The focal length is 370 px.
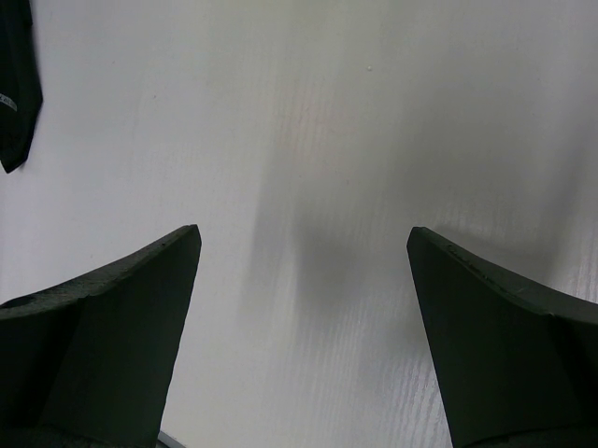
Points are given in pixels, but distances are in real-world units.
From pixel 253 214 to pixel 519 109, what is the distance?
0.487ft

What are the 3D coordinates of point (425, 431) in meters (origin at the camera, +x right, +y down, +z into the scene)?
(0.055, 0.106, 0.160)

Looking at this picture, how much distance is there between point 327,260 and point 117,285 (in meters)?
0.123

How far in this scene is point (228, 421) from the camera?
0.703 ft

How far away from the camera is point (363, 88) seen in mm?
201

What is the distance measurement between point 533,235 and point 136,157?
10.83 inches

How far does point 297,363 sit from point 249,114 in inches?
6.08

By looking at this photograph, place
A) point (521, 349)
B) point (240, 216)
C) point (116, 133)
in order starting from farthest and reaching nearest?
1. point (116, 133)
2. point (240, 216)
3. point (521, 349)

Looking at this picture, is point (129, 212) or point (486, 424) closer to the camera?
point (486, 424)

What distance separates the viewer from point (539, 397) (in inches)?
2.67

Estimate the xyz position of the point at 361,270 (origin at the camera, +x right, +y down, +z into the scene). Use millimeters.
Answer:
(29, 35, 186)

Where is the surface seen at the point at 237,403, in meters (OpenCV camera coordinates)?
(-0.040, 0.123, 0.213)

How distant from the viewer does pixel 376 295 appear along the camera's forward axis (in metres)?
0.180

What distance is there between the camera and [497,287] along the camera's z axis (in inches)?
3.44

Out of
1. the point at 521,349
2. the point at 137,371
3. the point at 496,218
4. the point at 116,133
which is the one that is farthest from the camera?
the point at 116,133

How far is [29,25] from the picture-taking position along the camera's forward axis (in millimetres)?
415

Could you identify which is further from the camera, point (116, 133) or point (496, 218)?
point (116, 133)

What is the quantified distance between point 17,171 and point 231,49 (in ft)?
1.041

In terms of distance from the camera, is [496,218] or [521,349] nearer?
[521,349]

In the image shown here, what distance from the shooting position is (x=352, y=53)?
20.7cm

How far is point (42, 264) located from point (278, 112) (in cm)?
29.6

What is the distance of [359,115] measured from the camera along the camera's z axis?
0.653 ft

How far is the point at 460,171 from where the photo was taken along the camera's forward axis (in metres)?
0.169
